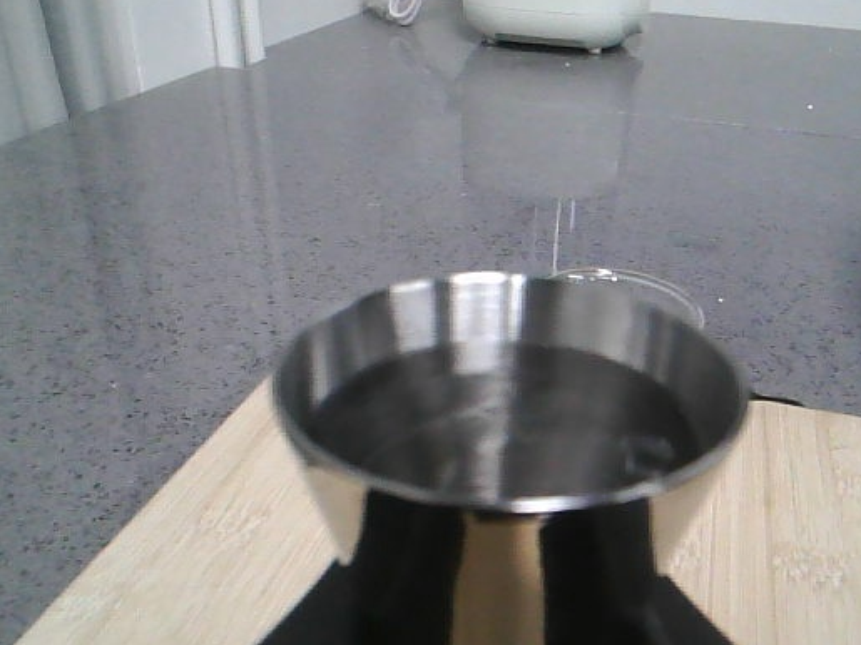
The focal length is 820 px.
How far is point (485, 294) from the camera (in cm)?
10.2
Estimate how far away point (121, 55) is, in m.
0.682
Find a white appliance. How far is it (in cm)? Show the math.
Location: (557, 10)
Opposite edges: (465, 16), (644, 16)
Span in the image = 644 − 465 = 179 px
Real span ≈ 20.3 cm
Distance from the camera = focal length × real span / span in the image = 820 × 20.3 / 179 = 93.0 cm
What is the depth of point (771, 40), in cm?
106.3
